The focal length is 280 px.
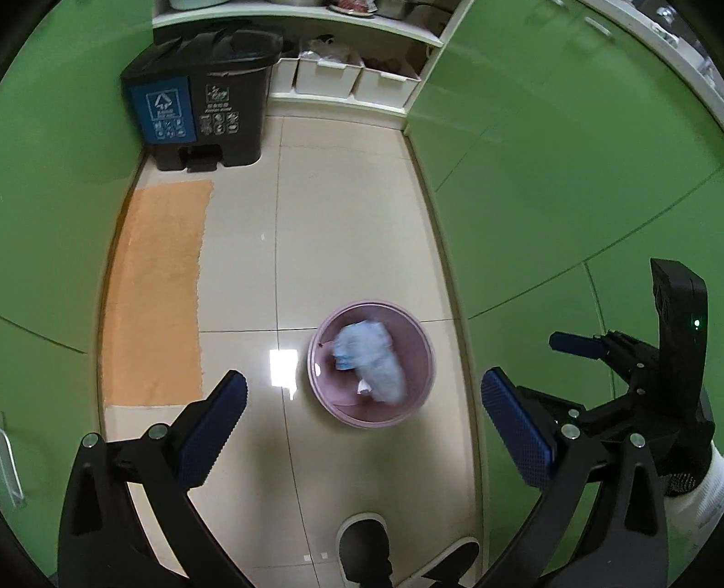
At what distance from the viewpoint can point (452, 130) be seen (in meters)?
0.677

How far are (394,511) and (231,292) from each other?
0.656 meters

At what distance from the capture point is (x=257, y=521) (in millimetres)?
441

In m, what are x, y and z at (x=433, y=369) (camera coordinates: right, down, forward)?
(0.122, 0.130, 0.461)

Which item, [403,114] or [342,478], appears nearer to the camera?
[342,478]

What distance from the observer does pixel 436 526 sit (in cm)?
53.0

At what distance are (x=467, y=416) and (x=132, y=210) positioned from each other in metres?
1.095

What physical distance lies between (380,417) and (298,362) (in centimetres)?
23.1

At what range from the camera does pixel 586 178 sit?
327mm

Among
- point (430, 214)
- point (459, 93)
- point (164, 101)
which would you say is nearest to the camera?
point (164, 101)

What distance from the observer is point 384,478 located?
55.3 centimetres

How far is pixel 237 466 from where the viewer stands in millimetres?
479

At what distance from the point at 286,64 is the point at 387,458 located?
1160 mm

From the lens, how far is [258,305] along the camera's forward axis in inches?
24.30

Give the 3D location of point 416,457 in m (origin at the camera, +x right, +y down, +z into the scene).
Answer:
(0.131, 0.395, 0.588)

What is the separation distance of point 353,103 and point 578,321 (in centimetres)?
96.5

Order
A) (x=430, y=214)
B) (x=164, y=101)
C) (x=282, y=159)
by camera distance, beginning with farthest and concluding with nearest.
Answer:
(x=430, y=214)
(x=282, y=159)
(x=164, y=101)

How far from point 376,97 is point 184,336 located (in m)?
0.983

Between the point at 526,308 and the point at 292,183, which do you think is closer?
the point at 526,308

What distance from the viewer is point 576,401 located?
36.2cm

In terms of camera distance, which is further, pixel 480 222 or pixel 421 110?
pixel 421 110

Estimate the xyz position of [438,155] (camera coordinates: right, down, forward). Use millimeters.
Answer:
(234, -421, 764)

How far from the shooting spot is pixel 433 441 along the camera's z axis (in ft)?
2.012
